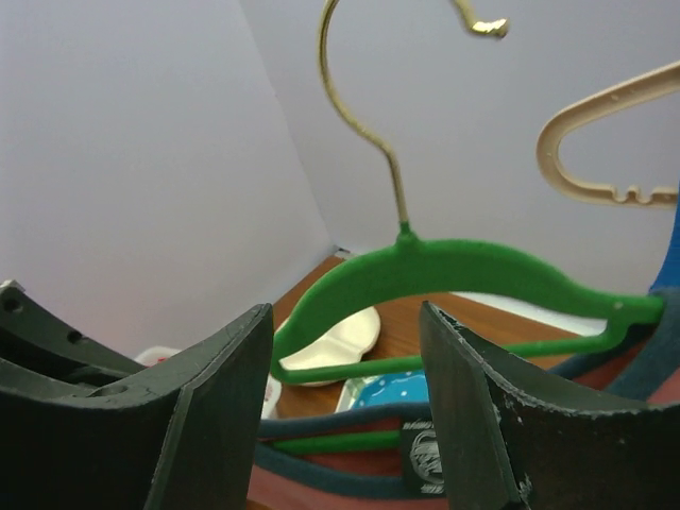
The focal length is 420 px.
- Compute the depth of the point at [39, 230] in camera coordinates. Measure in cm. Digits only.
= 63.7
- Which object lies further away from the lens, the point at [355, 478] or the point at [236, 393]?
= point at [355, 478]
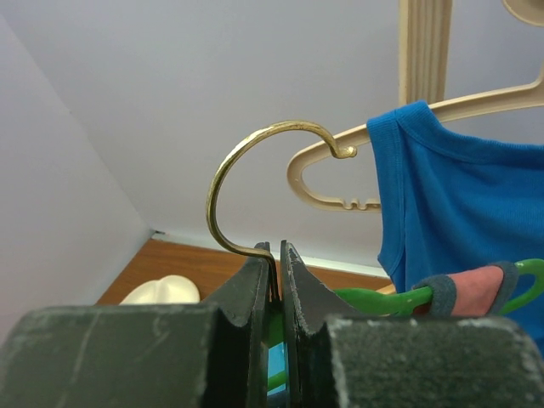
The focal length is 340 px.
- Compute the depth of the point at [53, 89] in camera coordinates. Measure in cm. Digits only.
= 73.7
- Which object lies further away from the lens, the point at [434, 174] or the point at [39, 89]?
= point at [39, 89]
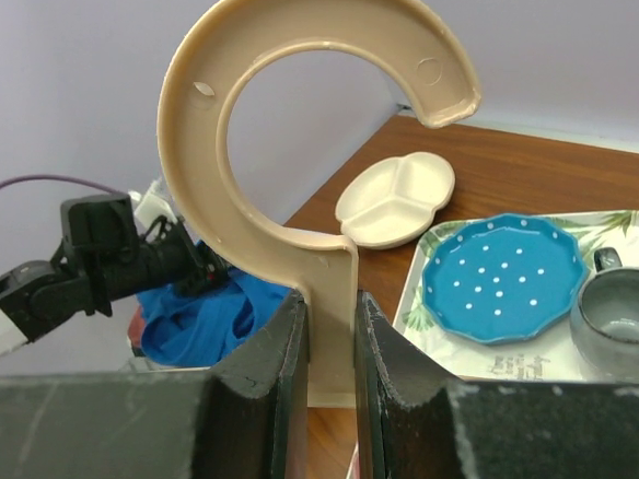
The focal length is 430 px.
- Compute the depth of the point at [483, 292] in camera coordinates. Measure in cm. Digits only.
= 53.4
- Which object lies further away from the lens, the point at [68, 107] or the point at [346, 432]?
= point at [68, 107]
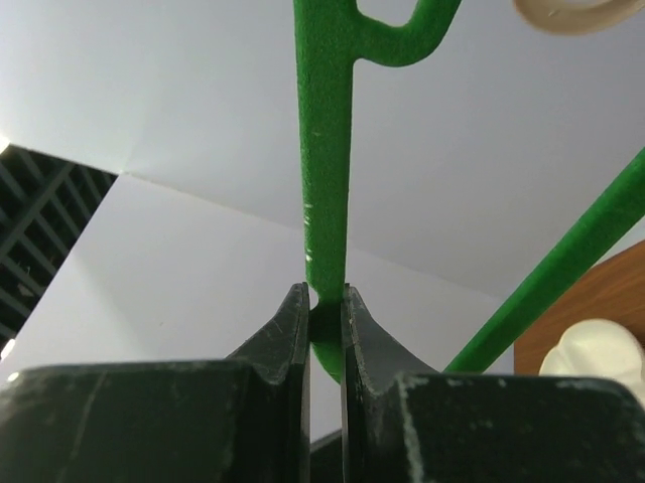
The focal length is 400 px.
- Compute the depth of the point at [144, 288] in camera coordinates. Measure in cm. Digits only.
= 76.7
- Which object lies further away from the lens, the point at [560, 52] or the point at [130, 30]?
= point at [130, 30]
